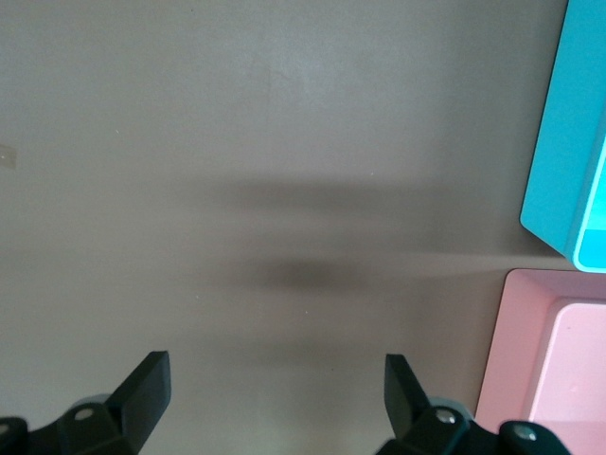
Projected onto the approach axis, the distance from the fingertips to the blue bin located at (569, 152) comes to 16cm.
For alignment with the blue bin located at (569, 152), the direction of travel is right.
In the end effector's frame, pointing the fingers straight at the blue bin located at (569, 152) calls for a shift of 24cm to the right and 11cm up.
